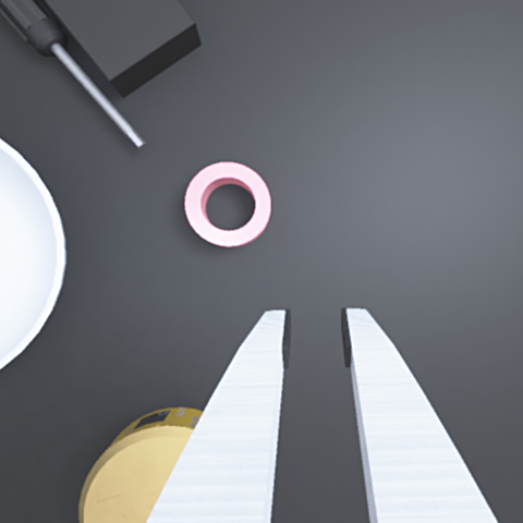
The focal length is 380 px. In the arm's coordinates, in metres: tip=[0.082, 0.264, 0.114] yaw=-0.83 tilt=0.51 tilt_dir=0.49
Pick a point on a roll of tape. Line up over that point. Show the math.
Roll of tape: pixel (215, 181)
Where the gripper would land: (288, 290)
Gap right in the image ≈ -0.044 m
Gap up in the image ≈ 0.066 m
Image right, in the arm's axes = (cos(yaw), sin(yaw)) = (cos(-0.83), sin(-0.83)) = (0.675, -0.738)
Image up, in the arm's axes = (-sin(yaw), cos(yaw)) = (0.738, 0.675)
Move = gap right × image right + gap up × image up = -0.044 × (0.675, -0.738) + 0.066 × (0.738, 0.675) = (0.019, 0.077) m
Target = tip + move = (0.082, 0.264) + (0.019, 0.077) = (0.101, 0.341) m
Distance to move = √(0.019² + 0.077²) = 0.079 m
Lined up to begin with (within 0.02 m)? 0.079 ≥ 0.02, so no
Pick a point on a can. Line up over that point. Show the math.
Can: pixel (136, 467)
Where the gripper would land: (288, 290)
Gap right in the image ≈ -0.084 m
Gap up in the image ≈ -0.089 m
Image right, in the arm's axes = (cos(yaw), sin(yaw)) = (cos(-0.83), sin(-0.83)) = (0.675, -0.738)
Image up, in the arm's axes = (-sin(yaw), cos(yaw)) = (0.738, 0.675)
Move = gap right × image right + gap up × image up = -0.084 × (0.675, -0.738) + (-0.089) × (0.738, 0.675) = (-0.122, 0.002) m
Target = tip + move = (0.082, 0.264) + (-0.122, 0.002) = (-0.040, 0.266) m
Distance to move = √((-0.122)² + 0.002²) = 0.122 m
Lined up to begin with (within 0.02 m)? 0.122 ≥ 0.02, so no
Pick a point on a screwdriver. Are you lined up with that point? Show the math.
Screwdriver: pixel (53, 46)
Where the gripper would land: (288, 290)
Gap right in the image ≈ -0.132 m
Gap up in the image ≈ 0.142 m
Image right, in the arm's axes = (cos(yaw), sin(yaw)) = (cos(-0.83), sin(-0.83)) = (0.675, -0.738)
Image up, in the arm's axes = (-sin(yaw), cos(yaw)) = (0.738, 0.675)
Move = gap right × image right + gap up × image up = -0.132 × (0.675, -0.738) + 0.142 × (0.738, 0.675) = (0.016, 0.193) m
Target = tip + move = (0.082, 0.264) + (0.016, 0.193) = (0.098, 0.457) m
Distance to move = √(0.016² + 0.193²) = 0.194 m
Lined up (within 0.02 m)? 0.194 ≥ 0.02, so no
